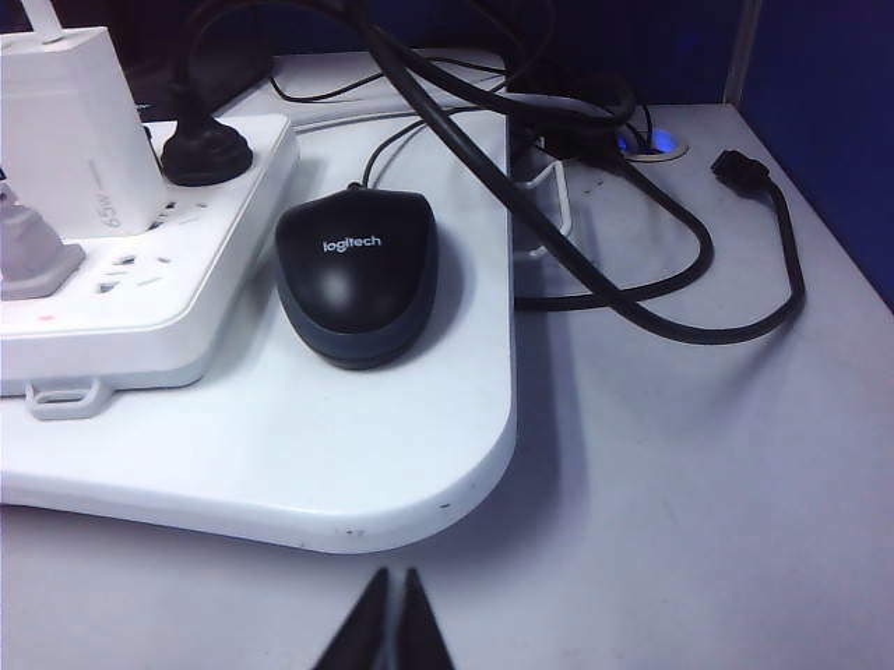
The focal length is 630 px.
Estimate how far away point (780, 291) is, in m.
0.346
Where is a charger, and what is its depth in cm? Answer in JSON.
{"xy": [70, 131], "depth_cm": 21.5}
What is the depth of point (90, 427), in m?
0.203
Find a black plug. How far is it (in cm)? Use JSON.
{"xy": [207, 150], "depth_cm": 26.9}
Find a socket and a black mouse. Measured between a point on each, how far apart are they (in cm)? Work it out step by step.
Socket: pixel (210, 302), depth ≈ 21.6 cm
Black mouse: pixel (355, 272), depth ≈ 21.1 cm
Offset in the image plane ≈ 5.1 cm
Depth offset = 21.6 − 21.1 = 0.5 cm
Total distance = √(offset in the image plane² + depth offset²) = √(5.1² + 0.5²) = 5.1 cm
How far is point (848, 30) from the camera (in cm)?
37.4
